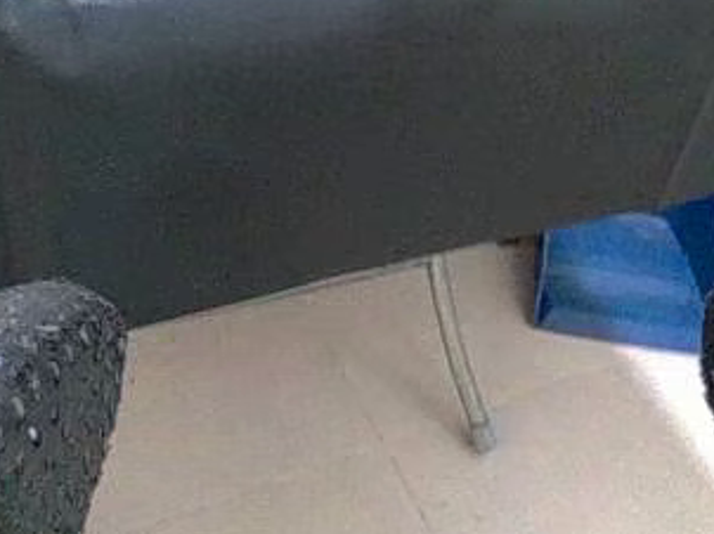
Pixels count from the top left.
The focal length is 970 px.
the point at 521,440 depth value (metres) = 1.057
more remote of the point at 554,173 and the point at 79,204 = point at 554,173
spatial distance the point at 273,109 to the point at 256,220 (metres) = 0.034
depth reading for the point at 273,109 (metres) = 0.253
